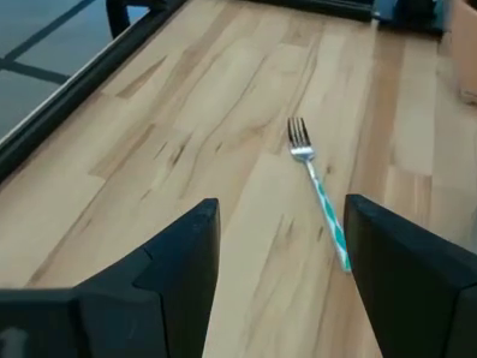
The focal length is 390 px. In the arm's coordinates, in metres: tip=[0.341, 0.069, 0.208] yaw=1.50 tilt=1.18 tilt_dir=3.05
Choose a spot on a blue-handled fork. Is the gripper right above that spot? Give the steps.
Blue-handled fork: pixel (319, 185)
Spot straight below the gripper: below the image
Offset right in the image ≈ 0.070 m
Offset up in the image ≈ 0.188 m
Image right, in the arm's axes = (cos(yaw), sin(yaw)) = (cos(1.50), sin(1.50)) = (0.071, 0.997)
Image up, in the arm's axes = (-sin(yaw), cos(yaw)) = (-0.997, 0.071)
Move = offset right · image right + offset up · image up = 0.070 · (0.071, 0.997) + 0.188 · (-0.997, 0.071) = (-0.182, 0.083) m
Target = tip + move = (0.341, 0.069) + (-0.182, 0.083) = (0.159, 0.152) m
Length of the move = √((-0.182)² + 0.083²) = 0.200 m
Lined up (within 0.02 m)? 0.200 ≥ 0.02, so no
